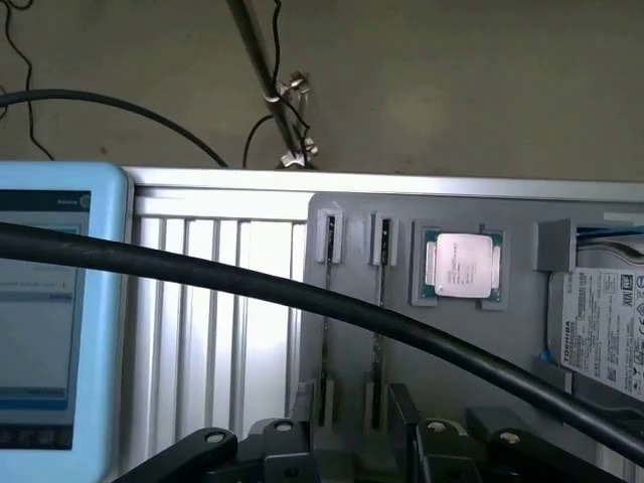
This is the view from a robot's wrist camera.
Please report the distance between the lens and the spot at pixel (236, 384). (in mm) About 287 mm.
Estimate depth: the spot at pixel (617, 113). (in mm) It's roughly 1162 mm from the lens.
Does the spot at pixel (182, 34) fall at a range of less than 800 mm from the camera? (yes/no) No
I need to know: is the spot at pixel (243, 199) nearer the camera than the spot at pixel (35, 151) is? (yes/no) Yes
